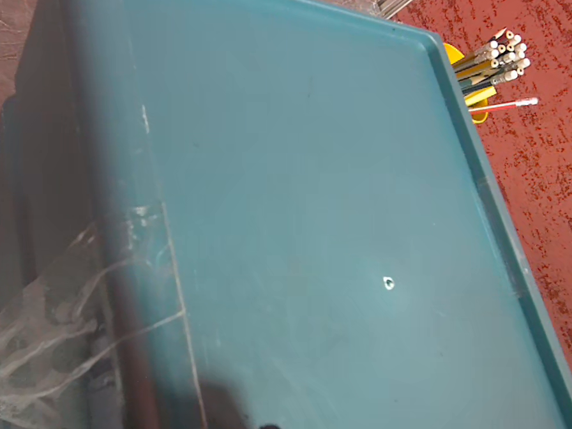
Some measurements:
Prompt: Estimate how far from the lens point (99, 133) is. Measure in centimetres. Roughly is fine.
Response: 9

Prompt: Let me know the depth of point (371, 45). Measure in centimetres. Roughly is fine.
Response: 19

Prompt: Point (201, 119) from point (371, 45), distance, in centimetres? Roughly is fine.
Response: 10

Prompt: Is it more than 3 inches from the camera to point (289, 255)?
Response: Yep.

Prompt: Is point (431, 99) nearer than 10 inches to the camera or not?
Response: Yep.

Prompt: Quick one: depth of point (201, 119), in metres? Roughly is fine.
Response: 0.12

